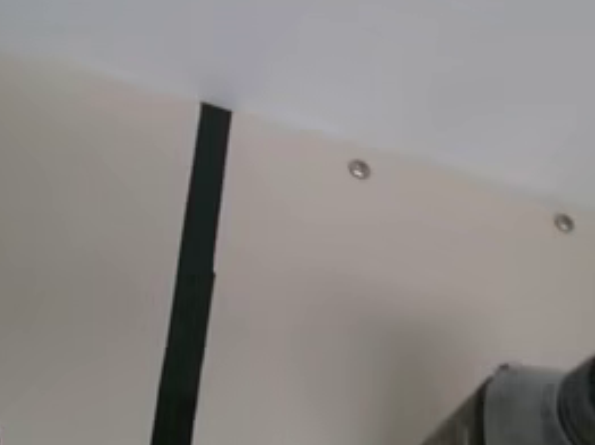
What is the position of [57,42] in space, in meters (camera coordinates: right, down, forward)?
(-0.129, -0.097, 0.505)

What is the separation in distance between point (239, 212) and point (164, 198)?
0.041 metres

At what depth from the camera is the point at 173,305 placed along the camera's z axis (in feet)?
1.475

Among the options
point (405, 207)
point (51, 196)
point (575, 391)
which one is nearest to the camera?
point (575, 391)

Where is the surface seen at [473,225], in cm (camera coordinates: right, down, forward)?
(10.8, 0.2, 54.2)

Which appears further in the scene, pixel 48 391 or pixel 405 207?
pixel 405 207

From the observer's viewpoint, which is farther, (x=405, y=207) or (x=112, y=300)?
(x=405, y=207)

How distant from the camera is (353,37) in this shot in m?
0.488

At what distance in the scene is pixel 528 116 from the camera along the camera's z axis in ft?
1.722

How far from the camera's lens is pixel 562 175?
0.564m

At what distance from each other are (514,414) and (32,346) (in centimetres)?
22.3

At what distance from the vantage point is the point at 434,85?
0.511 meters

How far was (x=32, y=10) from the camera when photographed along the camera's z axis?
48.9 centimetres

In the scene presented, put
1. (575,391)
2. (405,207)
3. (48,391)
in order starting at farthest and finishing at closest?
(405,207)
(48,391)
(575,391)

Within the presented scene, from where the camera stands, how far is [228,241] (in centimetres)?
48.1

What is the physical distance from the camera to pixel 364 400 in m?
0.449

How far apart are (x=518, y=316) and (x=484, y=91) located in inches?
5.16

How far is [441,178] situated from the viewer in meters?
0.557

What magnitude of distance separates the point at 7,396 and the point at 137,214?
0.120m

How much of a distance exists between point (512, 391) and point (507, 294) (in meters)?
0.201

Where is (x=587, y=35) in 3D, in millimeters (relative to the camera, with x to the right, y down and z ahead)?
(154, -99, 475)

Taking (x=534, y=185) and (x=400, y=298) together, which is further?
(x=534, y=185)

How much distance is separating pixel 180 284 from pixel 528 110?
0.226 m
